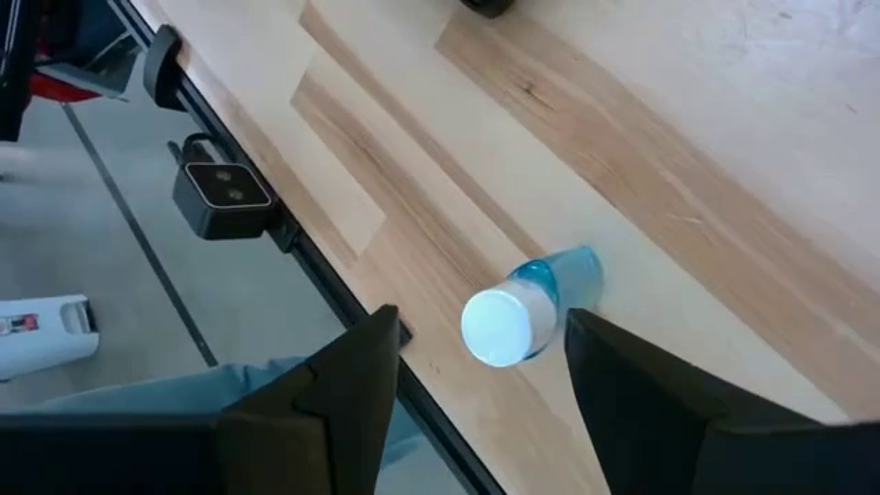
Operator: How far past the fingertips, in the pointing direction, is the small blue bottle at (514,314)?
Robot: around 14 mm
